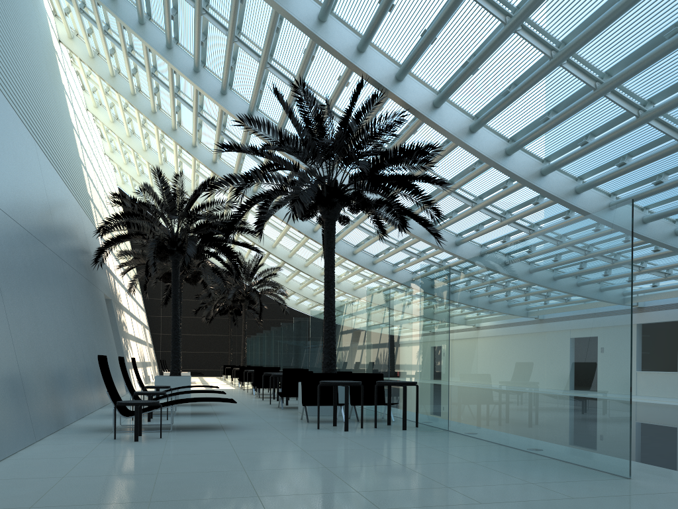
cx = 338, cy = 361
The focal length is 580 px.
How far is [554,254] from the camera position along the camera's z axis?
6605 mm

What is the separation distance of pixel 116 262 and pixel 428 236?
14460mm

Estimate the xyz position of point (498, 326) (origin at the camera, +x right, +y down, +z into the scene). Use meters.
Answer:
(2.15, -0.48, 7.77)

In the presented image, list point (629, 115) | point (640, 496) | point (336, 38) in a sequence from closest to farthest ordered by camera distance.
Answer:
1. point (640, 496)
2. point (629, 115)
3. point (336, 38)

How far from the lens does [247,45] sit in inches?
564

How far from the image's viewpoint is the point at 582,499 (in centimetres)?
461

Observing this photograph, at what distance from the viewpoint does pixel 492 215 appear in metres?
16.1

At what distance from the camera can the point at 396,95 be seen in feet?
39.5

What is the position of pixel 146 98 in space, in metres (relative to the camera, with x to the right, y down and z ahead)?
(-7.47, -10.23, 22.43)

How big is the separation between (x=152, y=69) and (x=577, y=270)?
60.2 ft

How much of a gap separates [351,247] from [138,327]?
12748 mm

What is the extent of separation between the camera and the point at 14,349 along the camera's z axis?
24.4ft

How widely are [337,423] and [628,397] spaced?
5.59 meters

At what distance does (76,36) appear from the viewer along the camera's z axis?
71.2 ft

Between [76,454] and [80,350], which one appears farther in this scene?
[80,350]

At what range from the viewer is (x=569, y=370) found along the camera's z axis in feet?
20.7

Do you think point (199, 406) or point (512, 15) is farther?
point (199, 406)

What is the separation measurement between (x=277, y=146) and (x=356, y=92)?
2.08 meters

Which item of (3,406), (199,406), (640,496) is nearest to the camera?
(640,496)

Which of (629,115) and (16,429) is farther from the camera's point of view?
(629,115)

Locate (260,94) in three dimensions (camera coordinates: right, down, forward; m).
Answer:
(-2.26, -7.70, 16.62)

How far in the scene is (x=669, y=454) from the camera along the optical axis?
732 centimetres

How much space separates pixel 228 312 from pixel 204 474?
33741 mm
